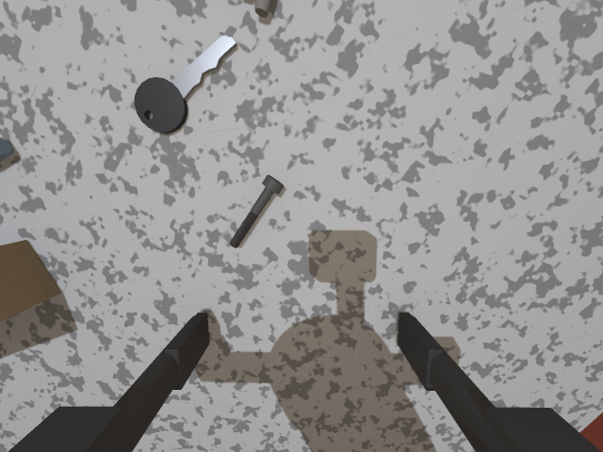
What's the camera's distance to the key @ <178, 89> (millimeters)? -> 101 millimeters
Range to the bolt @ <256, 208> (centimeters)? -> 10.7 centimeters
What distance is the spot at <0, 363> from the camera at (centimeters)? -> 13.9 centimeters
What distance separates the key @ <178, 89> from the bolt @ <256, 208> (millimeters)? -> 63 millimeters
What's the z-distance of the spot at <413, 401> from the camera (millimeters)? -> 137 millimeters
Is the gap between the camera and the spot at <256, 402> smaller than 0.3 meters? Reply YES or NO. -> YES
